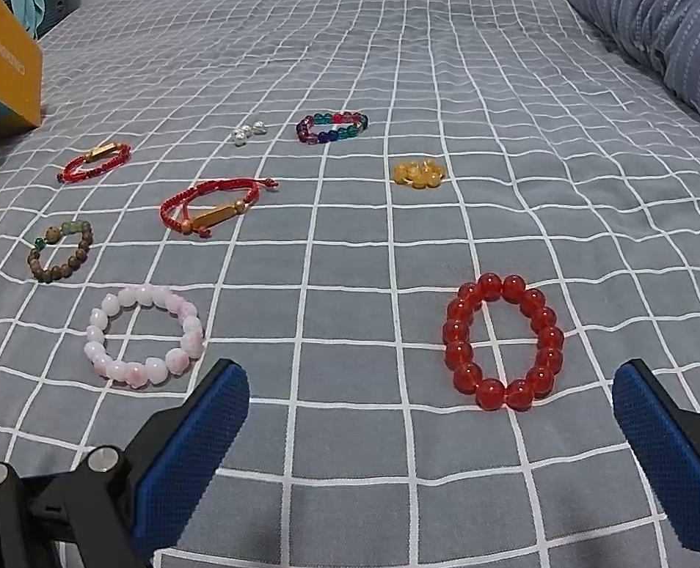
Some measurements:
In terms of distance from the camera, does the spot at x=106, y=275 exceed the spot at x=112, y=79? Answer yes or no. No.
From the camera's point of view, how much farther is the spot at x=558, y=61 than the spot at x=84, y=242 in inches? The spot at x=558, y=61 is 12.6 inches farther back.
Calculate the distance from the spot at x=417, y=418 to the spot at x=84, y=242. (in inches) Best guess: 10.0 inches.
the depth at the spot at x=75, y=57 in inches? Around 31.2 inches.
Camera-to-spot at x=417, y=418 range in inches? It's 7.5 inches away.
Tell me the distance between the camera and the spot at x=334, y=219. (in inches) It's 11.5 inches away.
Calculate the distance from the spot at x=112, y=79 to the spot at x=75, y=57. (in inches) I'd say 13.4 inches.
